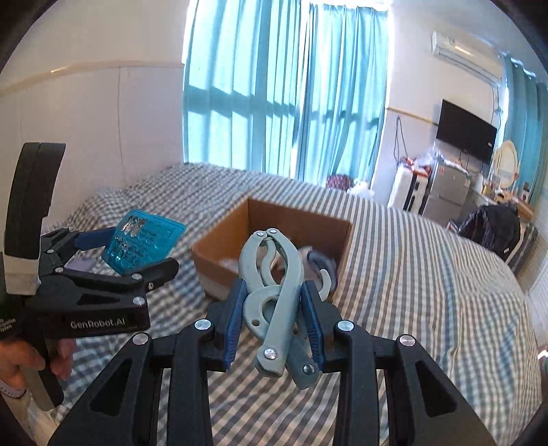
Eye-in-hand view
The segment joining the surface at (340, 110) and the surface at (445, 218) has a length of 1.54 m.
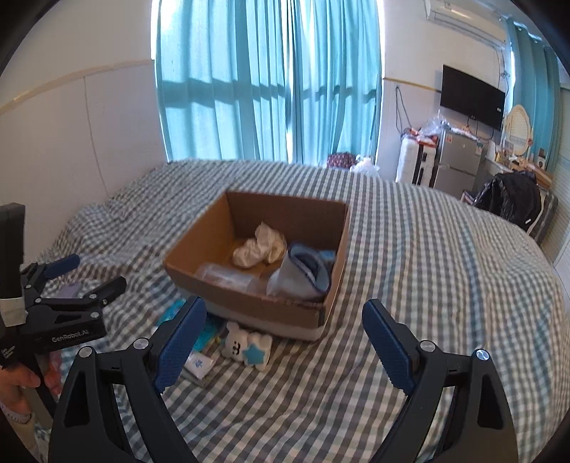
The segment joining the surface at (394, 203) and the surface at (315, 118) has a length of 1.95 m.
